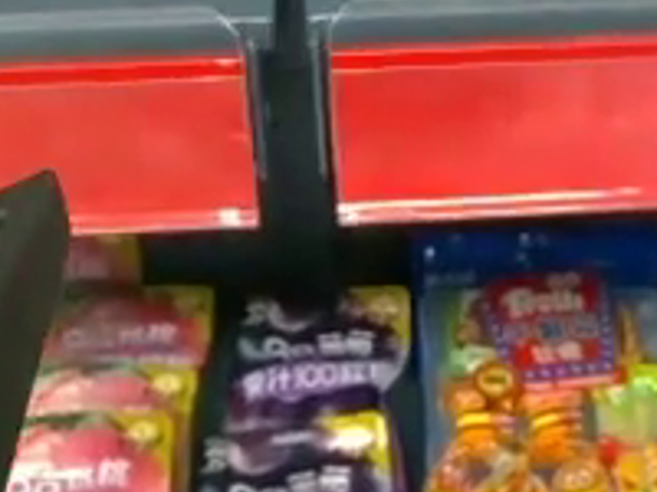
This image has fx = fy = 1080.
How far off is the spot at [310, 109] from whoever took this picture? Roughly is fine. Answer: About 10 in.
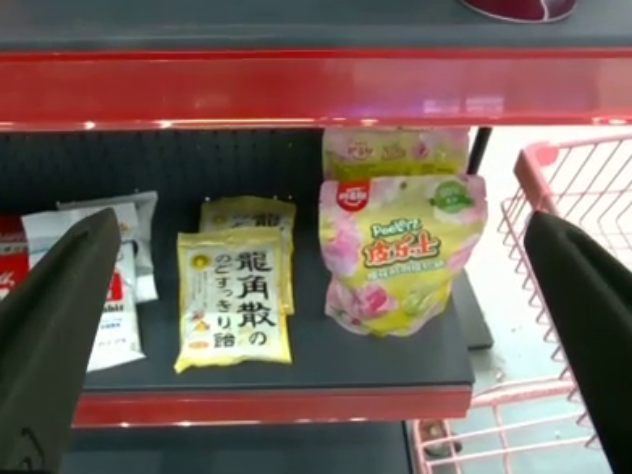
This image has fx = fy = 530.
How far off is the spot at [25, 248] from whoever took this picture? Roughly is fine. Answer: About 27 in.
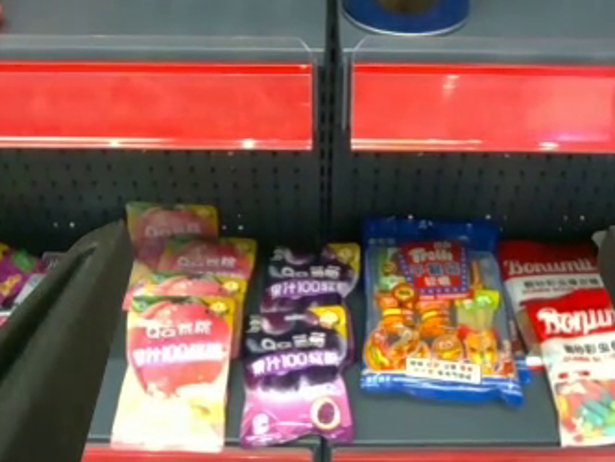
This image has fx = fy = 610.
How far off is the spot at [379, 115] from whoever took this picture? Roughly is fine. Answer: About 12 in.
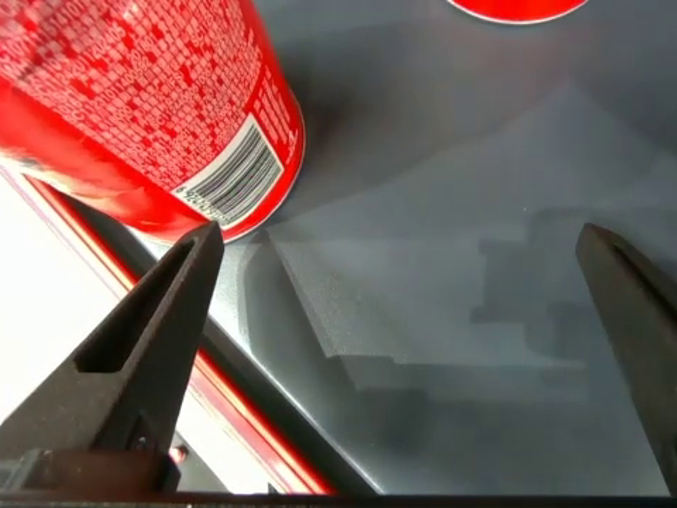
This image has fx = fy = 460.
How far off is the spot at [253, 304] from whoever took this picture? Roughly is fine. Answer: About 6 in.
